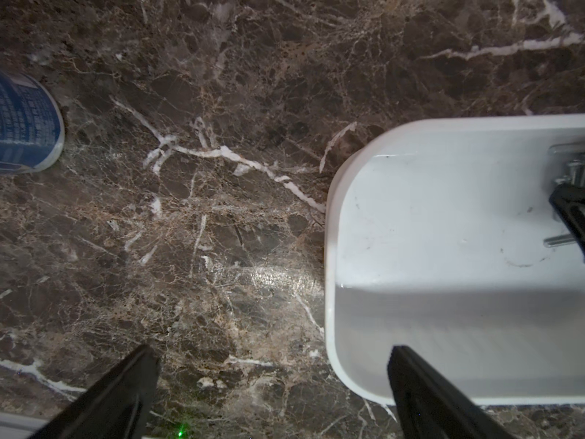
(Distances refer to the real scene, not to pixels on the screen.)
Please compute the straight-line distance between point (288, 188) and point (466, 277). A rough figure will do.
~6 inches.

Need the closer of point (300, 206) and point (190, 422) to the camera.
Point (300, 206).

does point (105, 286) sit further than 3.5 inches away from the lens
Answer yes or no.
Yes.

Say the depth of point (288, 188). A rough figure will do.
~8 inches.

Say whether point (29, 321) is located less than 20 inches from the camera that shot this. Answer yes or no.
Yes.

